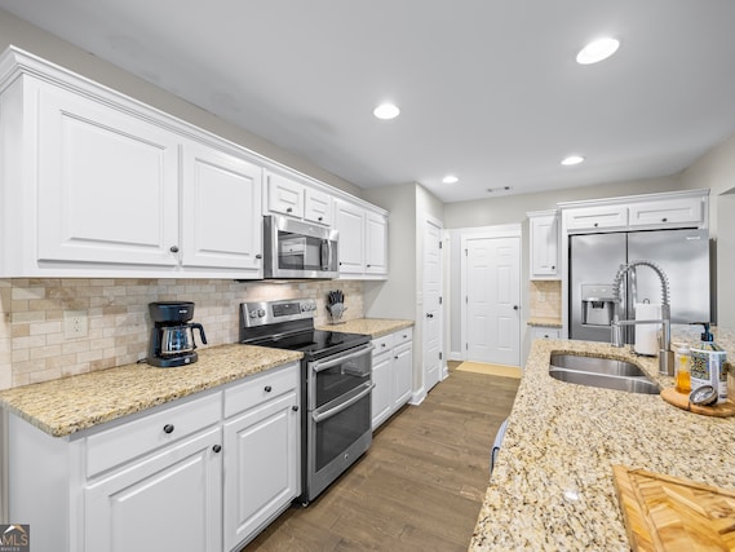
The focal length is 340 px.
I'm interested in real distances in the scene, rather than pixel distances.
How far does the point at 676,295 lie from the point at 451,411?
7.69 ft

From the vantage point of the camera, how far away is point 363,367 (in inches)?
102

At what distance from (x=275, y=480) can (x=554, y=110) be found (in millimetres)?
2877

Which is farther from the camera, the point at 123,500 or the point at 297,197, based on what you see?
the point at 297,197

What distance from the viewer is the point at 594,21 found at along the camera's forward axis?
1486 millimetres

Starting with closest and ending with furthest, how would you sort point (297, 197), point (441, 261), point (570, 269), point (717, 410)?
point (717, 410) < point (297, 197) < point (570, 269) < point (441, 261)

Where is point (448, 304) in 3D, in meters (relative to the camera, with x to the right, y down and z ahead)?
(1.30, 0.46, 5.43)

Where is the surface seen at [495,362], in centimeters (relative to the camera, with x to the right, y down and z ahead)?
(197, 134, 523)

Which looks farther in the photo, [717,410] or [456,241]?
[456,241]

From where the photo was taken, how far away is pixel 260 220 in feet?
7.24

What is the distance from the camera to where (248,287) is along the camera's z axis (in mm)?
2486

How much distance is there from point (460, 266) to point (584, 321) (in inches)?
81.7

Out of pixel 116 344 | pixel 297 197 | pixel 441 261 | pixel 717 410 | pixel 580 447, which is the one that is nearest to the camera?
pixel 580 447

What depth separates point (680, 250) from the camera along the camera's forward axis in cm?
314

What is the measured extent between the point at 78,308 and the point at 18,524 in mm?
873

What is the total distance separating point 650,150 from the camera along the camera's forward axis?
9.89 ft

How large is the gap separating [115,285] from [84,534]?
108 centimetres

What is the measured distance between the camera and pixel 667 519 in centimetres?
60

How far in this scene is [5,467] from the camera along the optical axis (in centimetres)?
134

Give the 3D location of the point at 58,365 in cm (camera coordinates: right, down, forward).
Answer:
(-141, 41, 150)

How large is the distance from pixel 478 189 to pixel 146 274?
3.85m

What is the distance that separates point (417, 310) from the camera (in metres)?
3.79
